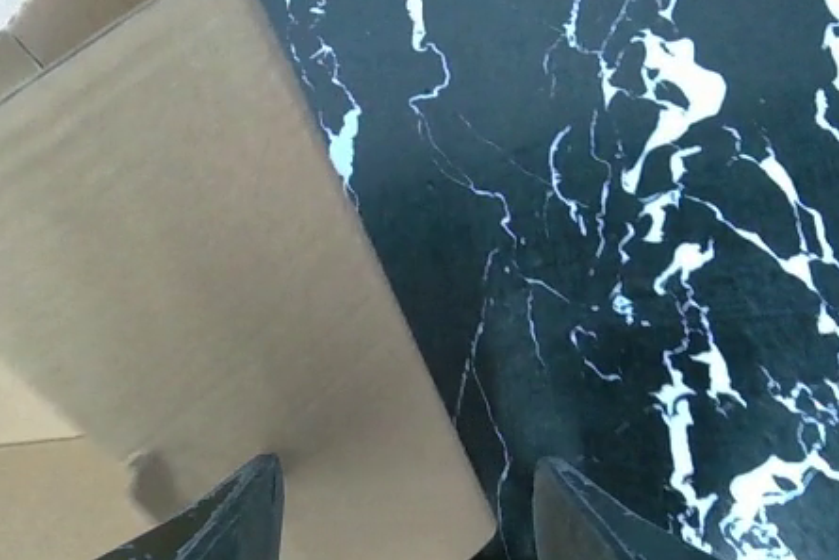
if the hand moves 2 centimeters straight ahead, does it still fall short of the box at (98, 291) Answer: no
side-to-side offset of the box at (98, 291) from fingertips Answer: 5.1 centimeters to the left
